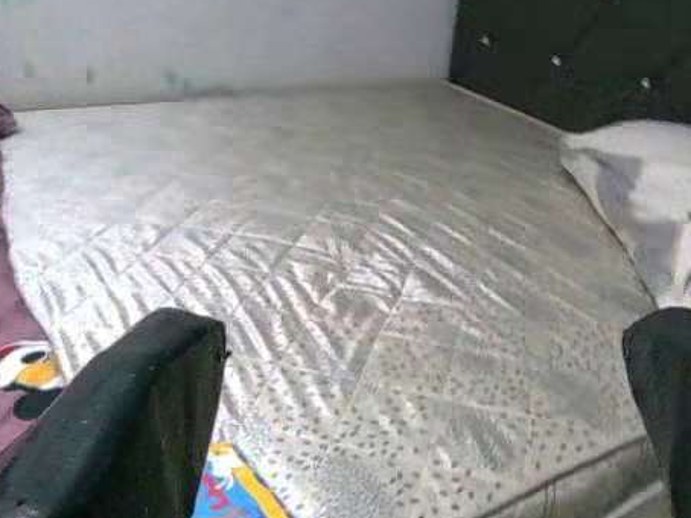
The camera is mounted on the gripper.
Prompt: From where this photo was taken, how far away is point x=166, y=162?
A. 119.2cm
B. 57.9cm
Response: A

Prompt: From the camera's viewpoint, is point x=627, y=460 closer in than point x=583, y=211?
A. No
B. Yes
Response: B

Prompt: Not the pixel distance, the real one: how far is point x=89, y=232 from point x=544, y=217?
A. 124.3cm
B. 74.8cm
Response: B

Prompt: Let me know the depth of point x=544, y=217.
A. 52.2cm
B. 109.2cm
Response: B

